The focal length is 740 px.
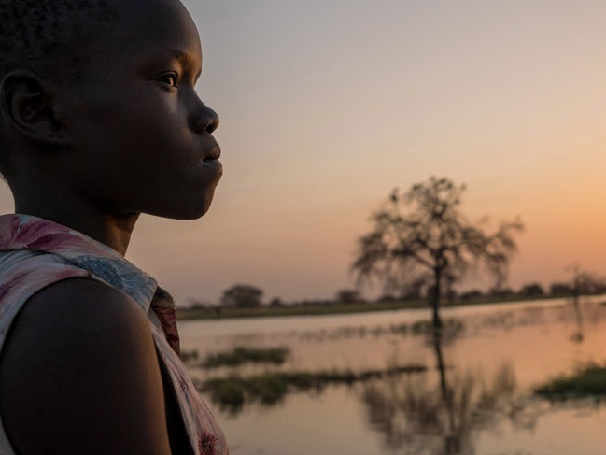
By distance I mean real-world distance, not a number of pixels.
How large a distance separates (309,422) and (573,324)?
2597 centimetres

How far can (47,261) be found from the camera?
0.75 metres

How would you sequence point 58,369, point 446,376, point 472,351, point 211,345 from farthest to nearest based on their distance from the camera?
point 211,345 → point 472,351 → point 446,376 → point 58,369

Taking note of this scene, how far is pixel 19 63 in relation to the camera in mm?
904

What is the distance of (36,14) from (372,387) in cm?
1859

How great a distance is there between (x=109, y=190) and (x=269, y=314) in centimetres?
7039

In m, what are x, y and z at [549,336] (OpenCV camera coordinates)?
(10.39, 4.62, 30.40)

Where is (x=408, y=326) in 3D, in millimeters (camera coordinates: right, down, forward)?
(5816, 5434, 40319)

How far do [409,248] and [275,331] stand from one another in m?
8.60

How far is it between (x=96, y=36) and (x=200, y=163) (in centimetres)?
19

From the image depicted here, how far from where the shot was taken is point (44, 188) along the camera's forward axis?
921mm

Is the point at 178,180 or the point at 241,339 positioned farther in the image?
the point at 241,339

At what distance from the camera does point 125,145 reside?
0.91m

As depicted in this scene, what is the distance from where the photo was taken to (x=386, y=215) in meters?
39.9

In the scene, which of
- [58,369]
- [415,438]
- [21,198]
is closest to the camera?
[58,369]

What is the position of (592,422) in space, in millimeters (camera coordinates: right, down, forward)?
(5341, 3611, 13279)

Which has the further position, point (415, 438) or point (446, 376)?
point (446, 376)

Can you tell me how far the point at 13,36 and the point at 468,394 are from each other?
56.0 ft

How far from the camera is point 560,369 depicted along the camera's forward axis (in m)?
19.6

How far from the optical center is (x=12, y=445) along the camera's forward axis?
683mm

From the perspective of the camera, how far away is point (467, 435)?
1298cm

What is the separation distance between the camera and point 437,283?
38.2 m

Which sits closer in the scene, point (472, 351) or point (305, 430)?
point (305, 430)
